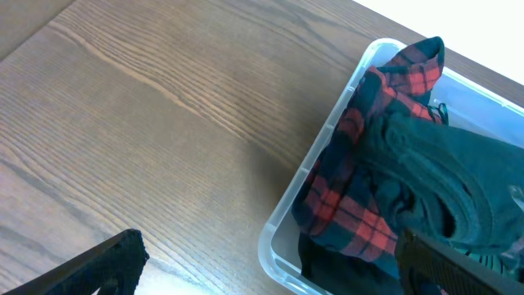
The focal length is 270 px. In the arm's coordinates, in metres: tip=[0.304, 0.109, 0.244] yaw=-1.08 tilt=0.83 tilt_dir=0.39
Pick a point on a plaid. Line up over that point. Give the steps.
Plaid: pixel (339, 218)
Going straight down, the gripper lands at: (239, 248)
Gap right in the picture ~ 0.084 m
Gap up in the picture ~ 0.025 m
Picture right, in the arm's axes = (cos(yaw), sin(yaw)) = (cos(-1.08), sin(-1.08)) = (0.471, -0.882)
Picture up, in the arm's axes = (-sin(yaw), cos(yaw)) = (0.882, 0.471)
Move = gap right * picture right + gap up * picture up = 0.084 * (0.471, -0.882) + 0.025 * (0.882, 0.471) = (0.062, -0.062) m
Goal = tip + move = (0.304, 0.109) + (0.062, -0.062) = (0.366, 0.047) m
Length of the move = sqrt(0.062**2 + (-0.062)**2) = 0.088 m
Lined up to begin with (within 0.02 m)? 0.088 >= 0.02, so no
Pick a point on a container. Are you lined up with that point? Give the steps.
Container: pixel (486, 115)
Going straight down, the gripper lands at: (239, 248)
Gap right in the picture ~ 0.265 m
Gap up in the picture ~ 0.142 m
Picture right, in the arm's axes = (cos(yaw), sin(yaw)) = (cos(-1.08), sin(-1.08)) = (0.471, -0.882)
Picture up, in the arm's axes = (-sin(yaw), cos(yaw)) = (0.882, 0.471)
Move = gap right * picture right + gap up * picture up = 0.265 * (0.471, -0.882) + 0.142 * (0.882, 0.471) = (0.250, -0.167) m
Goal = tip + move = (0.304, 0.109) + (0.250, -0.167) = (0.554, -0.058) m
Length of the move = sqrt(0.250**2 + (-0.167)**2) = 0.301 m
Lined up (within 0.02 m)? 0.301 >= 0.02, so no
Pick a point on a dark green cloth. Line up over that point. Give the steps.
Dark green cloth: pixel (448, 171)
Going straight down, the gripper lands at: (239, 248)
Gap right in the picture ~ 0.158 m
Gap up in the picture ~ 0.058 m
Picture right, in the arm's axes = (cos(yaw), sin(yaw)) = (cos(-1.08), sin(-1.08)) = (0.471, -0.882)
Picture up, in the arm's axes = (-sin(yaw), cos(yaw)) = (0.882, 0.471)
Move = gap right * picture right + gap up * picture up = 0.158 * (0.471, -0.882) + 0.058 * (0.882, 0.471) = (0.126, -0.112) m
Goal = tip + move = (0.304, 0.109) + (0.126, -0.112) = (0.430, -0.003) m
Length of the move = sqrt(0.126**2 + (-0.112)**2) = 0.169 m
Lined up to begin with (within 0.02 m)? 0.169 >= 0.02, so no
